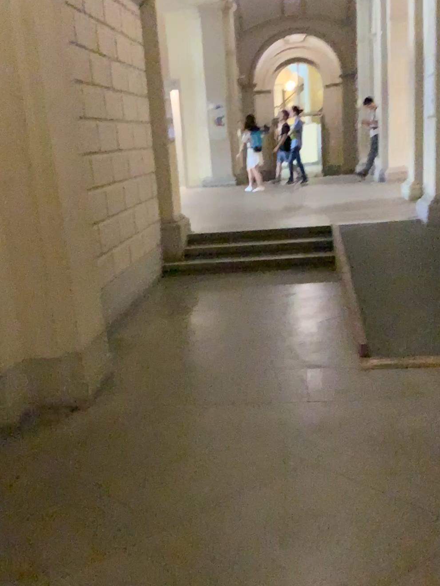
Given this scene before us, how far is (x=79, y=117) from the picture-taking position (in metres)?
4.52

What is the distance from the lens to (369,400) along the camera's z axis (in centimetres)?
399

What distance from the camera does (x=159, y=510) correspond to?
2953mm

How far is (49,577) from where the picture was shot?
8.24 ft

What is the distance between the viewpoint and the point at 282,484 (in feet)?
10.2

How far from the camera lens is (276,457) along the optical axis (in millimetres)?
3366

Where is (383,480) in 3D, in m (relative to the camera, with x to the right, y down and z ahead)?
(0.71, 0.82, 3.06)

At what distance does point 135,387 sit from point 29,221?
124cm

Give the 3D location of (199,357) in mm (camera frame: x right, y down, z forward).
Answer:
(-144, 454, 4955)

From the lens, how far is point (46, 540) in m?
2.76

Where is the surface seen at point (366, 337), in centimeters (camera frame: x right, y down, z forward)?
(102, 31, 494)

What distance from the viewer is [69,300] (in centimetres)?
418

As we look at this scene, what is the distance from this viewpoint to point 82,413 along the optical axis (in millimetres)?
4098
